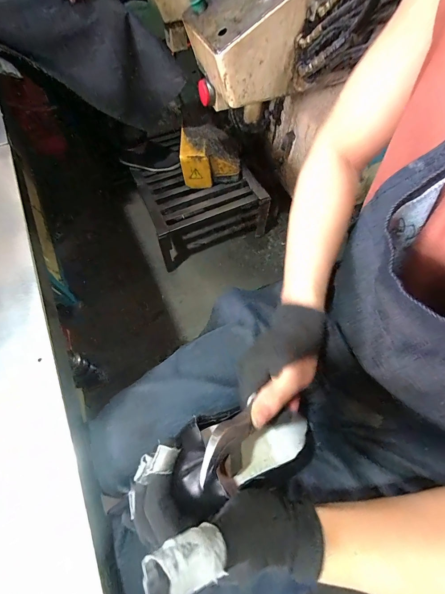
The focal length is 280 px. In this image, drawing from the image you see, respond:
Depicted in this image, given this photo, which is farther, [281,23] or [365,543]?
[281,23]

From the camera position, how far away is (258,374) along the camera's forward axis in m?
0.279

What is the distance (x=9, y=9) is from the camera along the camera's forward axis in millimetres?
565

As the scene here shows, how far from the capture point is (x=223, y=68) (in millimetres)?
582

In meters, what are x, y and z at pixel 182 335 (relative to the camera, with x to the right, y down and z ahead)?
(-0.157, 0.146, 1.079)

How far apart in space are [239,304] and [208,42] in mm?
582

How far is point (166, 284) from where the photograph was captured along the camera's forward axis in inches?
46.37

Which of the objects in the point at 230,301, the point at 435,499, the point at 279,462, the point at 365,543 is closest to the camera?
the point at 365,543

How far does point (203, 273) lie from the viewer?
4.017 ft

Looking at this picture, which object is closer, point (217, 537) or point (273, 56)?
point (217, 537)

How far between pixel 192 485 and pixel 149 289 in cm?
98.0

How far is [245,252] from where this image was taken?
125.3cm

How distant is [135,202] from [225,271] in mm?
510

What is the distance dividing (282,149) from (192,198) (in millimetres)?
431

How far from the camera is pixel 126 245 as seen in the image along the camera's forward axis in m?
1.190

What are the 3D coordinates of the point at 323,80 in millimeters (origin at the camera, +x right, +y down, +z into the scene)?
(259, -562, 696)

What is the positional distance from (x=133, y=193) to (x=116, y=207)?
10.0cm

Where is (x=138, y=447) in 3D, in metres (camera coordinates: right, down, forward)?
(-0.094, 0.166, 0.318)

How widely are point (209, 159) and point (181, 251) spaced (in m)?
0.411

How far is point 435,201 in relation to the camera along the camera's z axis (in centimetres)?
21.1

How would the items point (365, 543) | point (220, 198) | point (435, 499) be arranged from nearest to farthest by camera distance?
point (365, 543), point (435, 499), point (220, 198)

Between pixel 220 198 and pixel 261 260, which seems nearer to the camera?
pixel 220 198

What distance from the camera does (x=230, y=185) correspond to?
109.6 centimetres
